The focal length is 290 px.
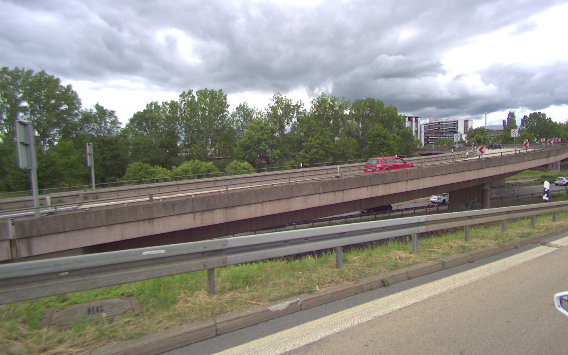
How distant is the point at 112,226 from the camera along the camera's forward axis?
1066 cm

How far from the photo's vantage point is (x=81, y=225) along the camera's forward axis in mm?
10186

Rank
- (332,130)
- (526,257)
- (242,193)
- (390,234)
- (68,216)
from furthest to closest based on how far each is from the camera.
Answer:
(332,130)
(242,193)
(68,216)
(526,257)
(390,234)

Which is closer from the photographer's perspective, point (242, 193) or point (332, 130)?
point (242, 193)

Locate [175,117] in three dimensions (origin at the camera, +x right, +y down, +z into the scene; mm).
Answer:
(-24132, -13082, 63675)

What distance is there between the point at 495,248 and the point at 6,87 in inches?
2778

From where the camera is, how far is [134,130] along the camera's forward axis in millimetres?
60472

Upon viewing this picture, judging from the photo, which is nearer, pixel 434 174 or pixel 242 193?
pixel 242 193

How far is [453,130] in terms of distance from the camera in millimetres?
65005

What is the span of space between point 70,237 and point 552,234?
1494cm

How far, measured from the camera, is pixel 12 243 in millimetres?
9470

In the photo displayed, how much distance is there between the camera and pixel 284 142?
241 ft

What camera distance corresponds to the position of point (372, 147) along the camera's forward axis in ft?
224

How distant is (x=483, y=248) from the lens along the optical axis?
19.3ft

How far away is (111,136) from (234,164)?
22.8 metres

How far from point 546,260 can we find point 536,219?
5.28m

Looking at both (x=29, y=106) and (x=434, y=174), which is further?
(x=29, y=106)

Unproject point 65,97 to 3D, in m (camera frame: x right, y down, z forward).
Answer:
(-42.69, -15.37, 56.45)

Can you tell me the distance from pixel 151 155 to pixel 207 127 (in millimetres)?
13019

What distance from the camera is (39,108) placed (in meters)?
54.4

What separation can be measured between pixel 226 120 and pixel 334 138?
28.5m

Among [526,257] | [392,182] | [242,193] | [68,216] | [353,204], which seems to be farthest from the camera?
[353,204]

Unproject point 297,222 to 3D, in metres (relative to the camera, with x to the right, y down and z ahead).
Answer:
(1.13, 4.04, 28.23)
